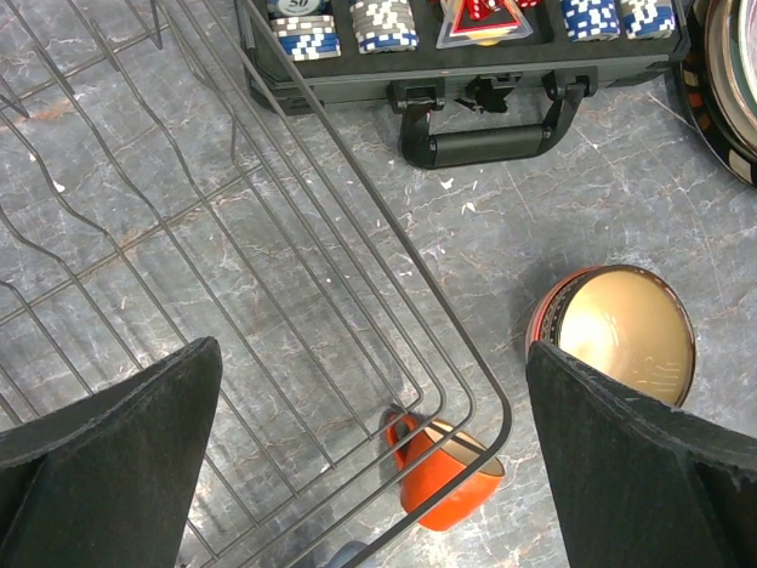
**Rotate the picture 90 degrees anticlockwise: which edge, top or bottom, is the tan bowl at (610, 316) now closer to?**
Top.

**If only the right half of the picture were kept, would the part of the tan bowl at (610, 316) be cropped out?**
No.

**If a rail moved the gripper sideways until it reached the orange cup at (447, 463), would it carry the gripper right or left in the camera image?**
Right.

